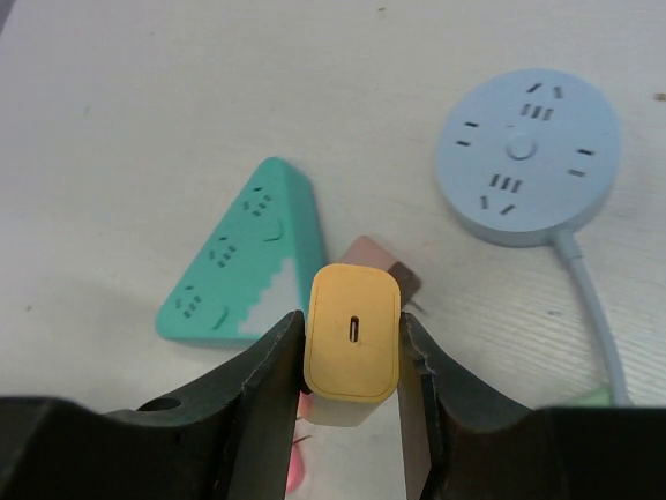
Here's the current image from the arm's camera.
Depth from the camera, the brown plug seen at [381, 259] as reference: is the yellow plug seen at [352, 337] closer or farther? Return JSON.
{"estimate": "closer"}
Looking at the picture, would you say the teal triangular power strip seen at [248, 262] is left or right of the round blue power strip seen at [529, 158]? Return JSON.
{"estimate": "left"}
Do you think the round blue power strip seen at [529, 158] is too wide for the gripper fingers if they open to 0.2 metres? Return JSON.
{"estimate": false}
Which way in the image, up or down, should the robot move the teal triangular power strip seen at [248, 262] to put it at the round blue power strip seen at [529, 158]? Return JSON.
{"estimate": "up"}
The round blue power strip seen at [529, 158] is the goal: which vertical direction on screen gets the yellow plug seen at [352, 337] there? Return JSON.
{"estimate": "up"}
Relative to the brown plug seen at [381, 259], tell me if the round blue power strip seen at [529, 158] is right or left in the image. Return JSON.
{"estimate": "right"}
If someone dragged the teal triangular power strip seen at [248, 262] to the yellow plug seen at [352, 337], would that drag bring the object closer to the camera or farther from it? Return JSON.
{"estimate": "closer"}
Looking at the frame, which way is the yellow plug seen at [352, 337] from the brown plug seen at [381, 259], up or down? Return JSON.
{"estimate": "down"}
